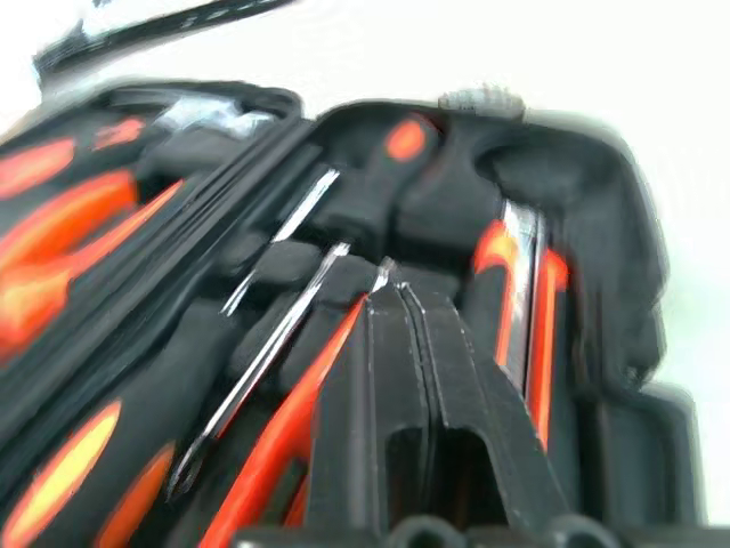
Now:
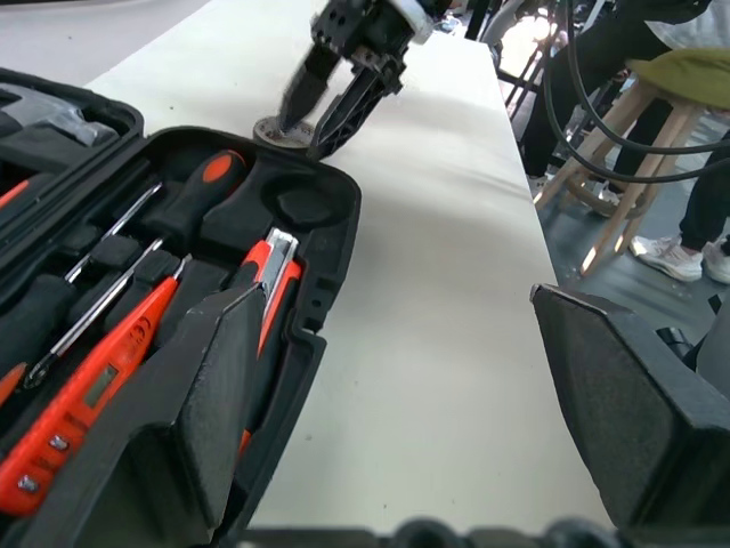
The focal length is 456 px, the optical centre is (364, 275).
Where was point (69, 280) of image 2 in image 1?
[229, 308]
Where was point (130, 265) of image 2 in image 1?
[308, 280]
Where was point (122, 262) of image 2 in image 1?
[298, 276]
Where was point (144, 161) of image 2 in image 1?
[309, 148]
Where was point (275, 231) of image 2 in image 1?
[509, 209]
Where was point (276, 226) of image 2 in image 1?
[509, 203]
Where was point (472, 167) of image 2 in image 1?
out of view
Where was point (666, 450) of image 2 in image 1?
on the gripper
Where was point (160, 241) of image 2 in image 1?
[346, 243]
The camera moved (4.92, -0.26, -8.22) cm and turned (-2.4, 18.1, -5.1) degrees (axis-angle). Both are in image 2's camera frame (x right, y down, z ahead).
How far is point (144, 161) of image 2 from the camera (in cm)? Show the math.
In image 1: (309, 148)
Lens distortion: small
Without the rotation = (309, 148) rotated by (2.4, -18.1, 5.1) degrees = (164, 103)
Disparity in y = 103 - 161 = -58 px
Pixels from centre = 103 - 275 = -172 px
Depth = (focal length × move down - pixels from centre × move ahead) / disparity = (456 × (-0.26) - (-172) × (-8.22)) / (-58) = (-118.56 - 1413.84) / (-58) = -1532.4 / (-58) = 26.4 cm
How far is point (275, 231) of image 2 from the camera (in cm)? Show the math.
In image 1: (509, 209)
Lens distortion: small
Without the rotation = (509, 209) rotated by (2.4, -18.1, 5.1) degrees = (367, 199)
Disparity in x = 367 - 275 = 92 px
Pixels from centre = 367 - 364 = 3 px
Depth = (focal length × move right - pixels from centre × move ahead) / disparity = (456 × 4.92 - 3 × (-8.22)) / 92 = (2243.52 - (-24.66)) / 92 = 2268.18 / 92 = 24.7 cm
